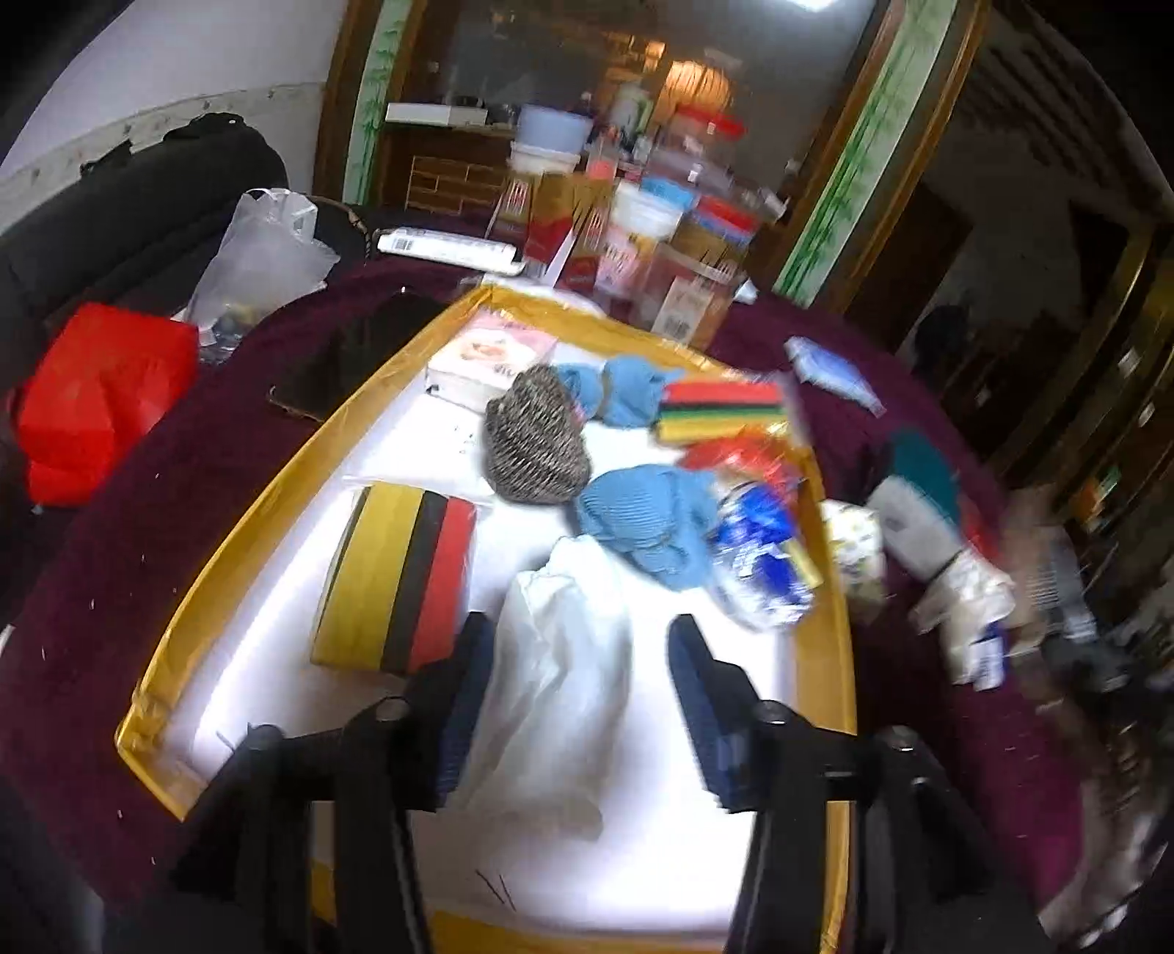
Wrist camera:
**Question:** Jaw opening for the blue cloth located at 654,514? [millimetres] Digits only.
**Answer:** 61

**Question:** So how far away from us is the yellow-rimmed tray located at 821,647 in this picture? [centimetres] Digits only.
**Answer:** 17.7

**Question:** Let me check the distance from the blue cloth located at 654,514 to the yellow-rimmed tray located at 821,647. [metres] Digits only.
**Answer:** 0.100

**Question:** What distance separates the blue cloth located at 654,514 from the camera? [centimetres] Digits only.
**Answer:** 18.6

